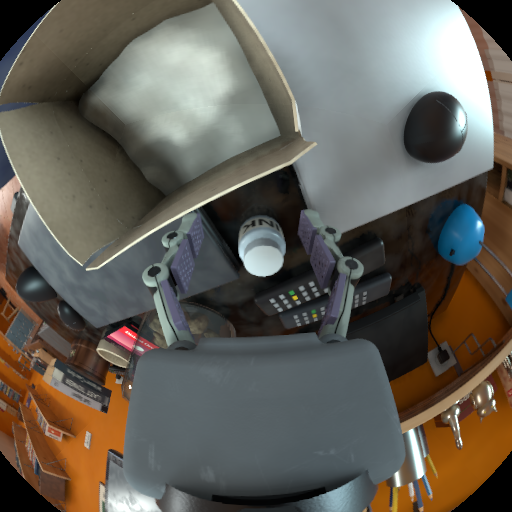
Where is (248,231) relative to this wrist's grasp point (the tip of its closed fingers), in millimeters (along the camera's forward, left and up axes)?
(39, 4, 5)

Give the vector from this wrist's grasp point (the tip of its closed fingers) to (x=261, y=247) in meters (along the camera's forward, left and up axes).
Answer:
(0.023, -0.008, -0.011)

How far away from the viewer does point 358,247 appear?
0.220m

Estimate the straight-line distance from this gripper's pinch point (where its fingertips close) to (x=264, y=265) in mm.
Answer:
45

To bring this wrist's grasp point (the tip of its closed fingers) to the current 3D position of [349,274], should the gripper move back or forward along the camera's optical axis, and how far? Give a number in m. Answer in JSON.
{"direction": "back", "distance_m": 0.050}

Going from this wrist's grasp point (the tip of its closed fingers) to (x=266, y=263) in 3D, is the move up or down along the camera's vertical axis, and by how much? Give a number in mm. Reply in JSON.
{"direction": "down", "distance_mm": 24}

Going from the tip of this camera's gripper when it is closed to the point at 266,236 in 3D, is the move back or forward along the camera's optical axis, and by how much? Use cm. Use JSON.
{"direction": "forward", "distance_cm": 3.3}

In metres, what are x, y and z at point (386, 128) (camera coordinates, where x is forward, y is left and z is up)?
(0.111, -0.109, 0.106)

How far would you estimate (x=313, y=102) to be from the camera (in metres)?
0.104

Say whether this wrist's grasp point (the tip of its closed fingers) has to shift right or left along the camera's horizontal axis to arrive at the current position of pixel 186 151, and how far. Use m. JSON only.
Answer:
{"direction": "left", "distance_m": 0.031}

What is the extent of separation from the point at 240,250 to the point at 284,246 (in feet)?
0.137

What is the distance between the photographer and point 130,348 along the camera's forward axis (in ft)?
1.136

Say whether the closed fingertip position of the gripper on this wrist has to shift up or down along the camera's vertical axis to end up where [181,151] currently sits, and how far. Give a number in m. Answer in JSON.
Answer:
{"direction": "up", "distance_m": 0.033}

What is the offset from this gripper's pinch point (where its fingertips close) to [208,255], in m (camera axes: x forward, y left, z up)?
(0.052, 0.044, -0.017)

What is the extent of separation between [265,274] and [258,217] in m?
0.058

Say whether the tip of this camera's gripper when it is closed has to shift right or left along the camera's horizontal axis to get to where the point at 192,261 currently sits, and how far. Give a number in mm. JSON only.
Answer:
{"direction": "left", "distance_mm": 38}

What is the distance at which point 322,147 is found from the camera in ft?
0.412

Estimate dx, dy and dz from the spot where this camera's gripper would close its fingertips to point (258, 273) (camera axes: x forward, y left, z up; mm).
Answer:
(40, -6, -34)

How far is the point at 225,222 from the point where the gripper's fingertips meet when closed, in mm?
71
